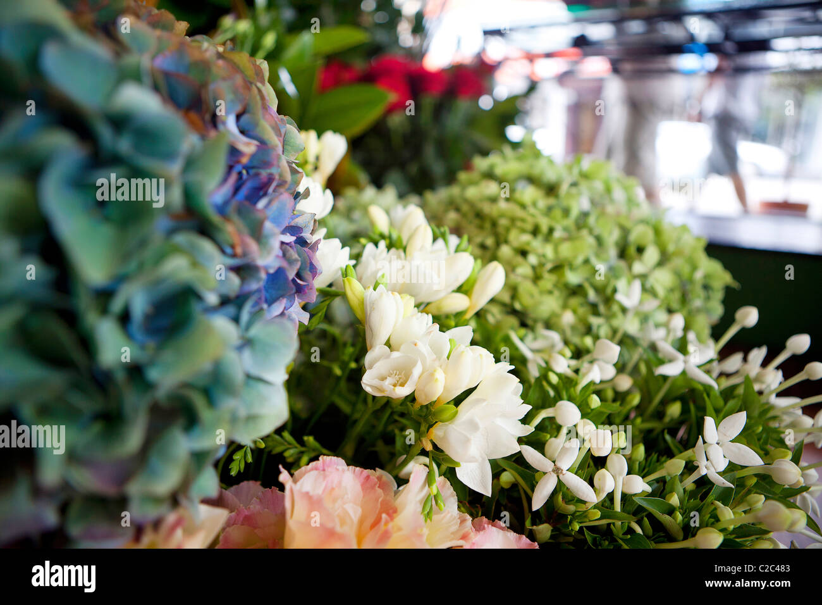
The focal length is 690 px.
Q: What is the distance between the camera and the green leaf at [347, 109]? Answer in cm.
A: approximately 63.5 cm
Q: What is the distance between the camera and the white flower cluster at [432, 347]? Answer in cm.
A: approximately 28.1 cm
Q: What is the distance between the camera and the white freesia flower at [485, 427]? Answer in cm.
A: approximately 26.9 cm
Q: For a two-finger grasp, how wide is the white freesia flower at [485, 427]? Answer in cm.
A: approximately 4.9 cm
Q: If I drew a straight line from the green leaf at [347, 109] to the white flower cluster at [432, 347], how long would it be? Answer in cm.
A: approximately 41.1 cm
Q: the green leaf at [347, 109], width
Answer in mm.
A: approximately 48 mm
